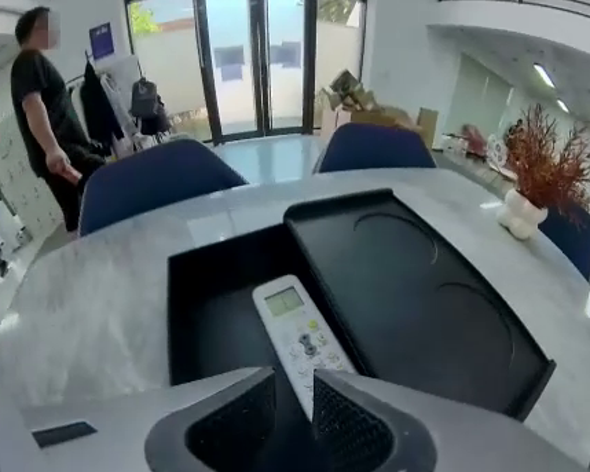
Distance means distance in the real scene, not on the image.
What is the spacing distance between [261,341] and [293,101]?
147.90 inches

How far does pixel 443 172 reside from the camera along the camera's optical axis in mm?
547

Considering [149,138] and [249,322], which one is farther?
[149,138]

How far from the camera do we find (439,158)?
133.46 inches

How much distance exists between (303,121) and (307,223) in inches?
146.30

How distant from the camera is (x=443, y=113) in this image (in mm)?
3561

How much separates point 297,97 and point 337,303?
376.5 cm

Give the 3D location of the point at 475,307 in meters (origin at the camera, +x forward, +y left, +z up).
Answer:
(0.135, -0.151, -0.054)

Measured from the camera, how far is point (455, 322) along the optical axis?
12.6 cm

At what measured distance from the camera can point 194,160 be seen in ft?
1.51

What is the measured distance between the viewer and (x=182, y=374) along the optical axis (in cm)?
12.2

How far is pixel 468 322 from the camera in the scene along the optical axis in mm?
125

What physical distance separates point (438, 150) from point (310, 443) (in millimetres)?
5234

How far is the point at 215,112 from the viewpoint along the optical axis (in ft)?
9.66

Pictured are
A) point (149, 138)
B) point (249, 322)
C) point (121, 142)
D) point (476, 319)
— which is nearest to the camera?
point (476, 319)

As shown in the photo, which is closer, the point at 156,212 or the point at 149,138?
the point at 156,212

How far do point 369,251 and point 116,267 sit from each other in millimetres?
347

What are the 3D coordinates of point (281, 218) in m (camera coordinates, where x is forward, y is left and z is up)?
(0.337, 0.022, 0.029)

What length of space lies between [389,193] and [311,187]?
19.6 centimetres

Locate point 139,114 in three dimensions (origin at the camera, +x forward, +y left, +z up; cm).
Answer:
(202.5, 183.9, 153.3)

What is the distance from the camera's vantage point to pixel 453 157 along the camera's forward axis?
3.62 meters

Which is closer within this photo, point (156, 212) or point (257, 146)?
point (156, 212)

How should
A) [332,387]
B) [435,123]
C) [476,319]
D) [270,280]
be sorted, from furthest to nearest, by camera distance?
[435,123] > [270,280] > [476,319] > [332,387]
